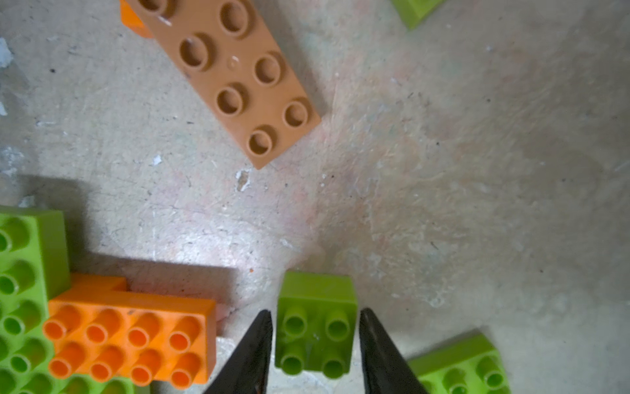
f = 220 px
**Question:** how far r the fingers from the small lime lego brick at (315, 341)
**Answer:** 0.3 inches

